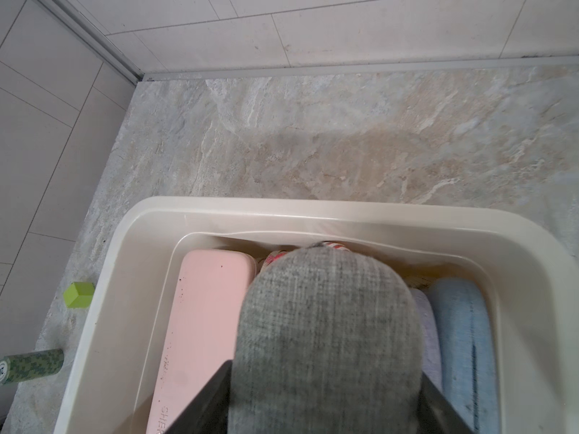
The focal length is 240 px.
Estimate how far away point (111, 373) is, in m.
0.202
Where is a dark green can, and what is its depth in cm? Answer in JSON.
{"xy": [29, 366], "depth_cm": 39.3}
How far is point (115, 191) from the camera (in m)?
0.503
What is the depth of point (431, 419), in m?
0.062
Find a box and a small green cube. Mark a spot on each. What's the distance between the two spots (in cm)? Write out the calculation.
Box: pixel (314, 209), depth ~ 16.8 cm
Small green cube: pixel (78, 295), depth ~ 42.4 cm
Offset in the image plane ~ 42.5 cm
Depth offset = 42.4 - 16.8 = 25.6 cm
Total distance = sqrt(offset in the image plane**2 + depth offset**2) = sqrt(42.5**2 + 25.6**2) = 49.6 cm
